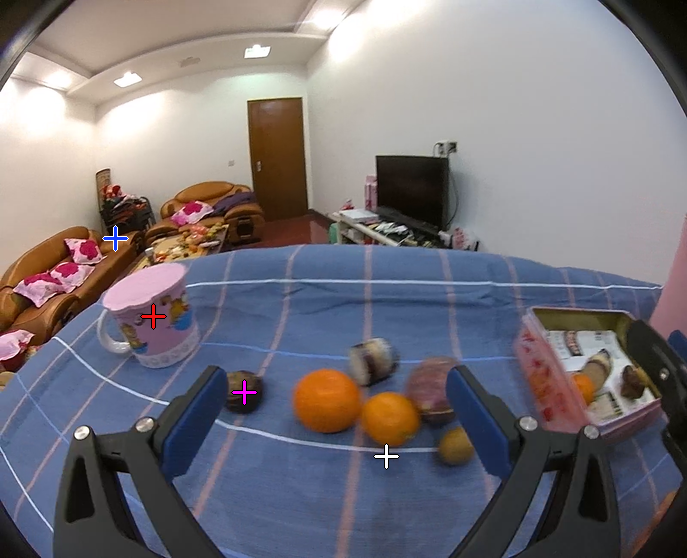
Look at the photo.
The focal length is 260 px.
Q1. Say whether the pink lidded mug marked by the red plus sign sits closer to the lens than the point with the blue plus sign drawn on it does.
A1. yes

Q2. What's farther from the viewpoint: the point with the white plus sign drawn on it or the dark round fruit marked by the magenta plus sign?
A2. dark round fruit marked by the magenta plus sign

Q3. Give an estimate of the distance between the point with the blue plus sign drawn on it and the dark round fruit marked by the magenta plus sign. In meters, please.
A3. 3.668

